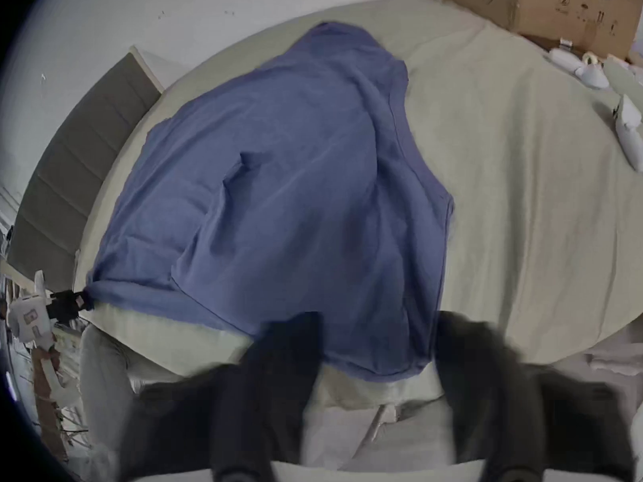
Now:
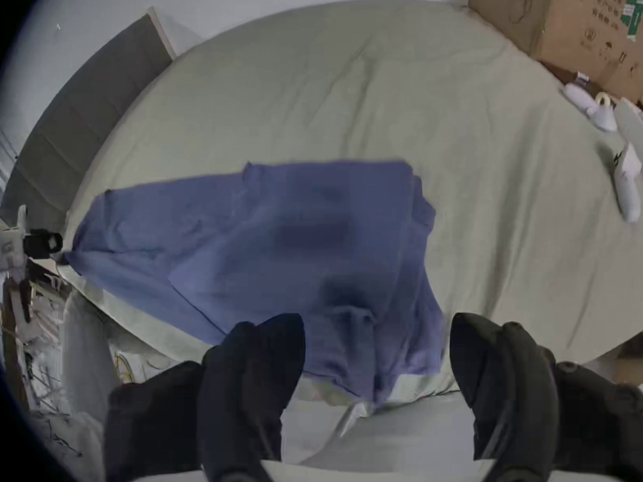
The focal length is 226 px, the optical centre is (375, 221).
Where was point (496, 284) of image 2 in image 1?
[516, 254]
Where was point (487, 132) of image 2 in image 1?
[478, 105]
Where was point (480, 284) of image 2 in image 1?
[497, 256]
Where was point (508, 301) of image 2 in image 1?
[531, 272]
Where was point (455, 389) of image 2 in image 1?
hidden
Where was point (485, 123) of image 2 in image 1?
[475, 97]
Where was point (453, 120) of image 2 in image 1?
[442, 99]
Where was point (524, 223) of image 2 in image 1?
[533, 187]
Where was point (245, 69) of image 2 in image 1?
[232, 89]
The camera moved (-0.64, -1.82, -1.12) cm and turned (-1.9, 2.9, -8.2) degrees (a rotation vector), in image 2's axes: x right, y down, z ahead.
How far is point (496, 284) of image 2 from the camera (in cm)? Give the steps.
In image 1: (516, 254)
Lens distortion: too large to triangulate
Estimated depth ≈ 16.7 cm
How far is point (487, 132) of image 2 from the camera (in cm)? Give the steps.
In image 1: (478, 105)
Lens distortion: too large to triangulate
Estimated depth ≈ 24.0 cm
